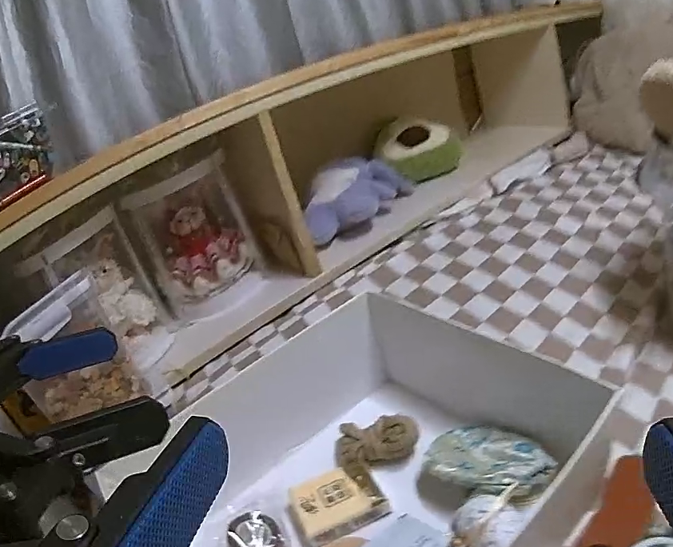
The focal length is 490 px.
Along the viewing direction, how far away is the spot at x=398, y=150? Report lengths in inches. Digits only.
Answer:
35.3
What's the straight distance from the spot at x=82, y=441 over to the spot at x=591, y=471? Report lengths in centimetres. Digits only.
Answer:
30.2
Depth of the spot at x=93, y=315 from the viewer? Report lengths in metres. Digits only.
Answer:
0.478
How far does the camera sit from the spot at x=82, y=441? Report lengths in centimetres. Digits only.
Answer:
14.5
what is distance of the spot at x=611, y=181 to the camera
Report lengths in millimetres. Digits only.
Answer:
774
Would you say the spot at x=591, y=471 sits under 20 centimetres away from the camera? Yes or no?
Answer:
No.
